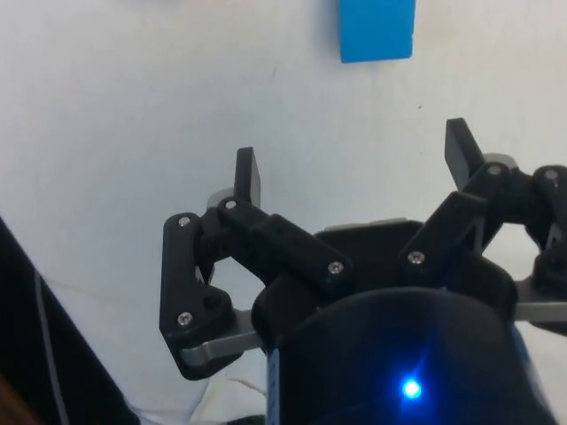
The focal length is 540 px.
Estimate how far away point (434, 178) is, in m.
0.496
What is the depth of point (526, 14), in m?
0.398
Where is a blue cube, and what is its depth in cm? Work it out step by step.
Position in the image: (376, 30)
Edges: (338, 31), (413, 31)
Span in pixels = 413 - 338 = 75 px
True span: about 4.9 cm
Depth = focal length * true span / span in pixels = 540 * 4.9 / 75 = 35.3 cm
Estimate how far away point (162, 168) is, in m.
0.505
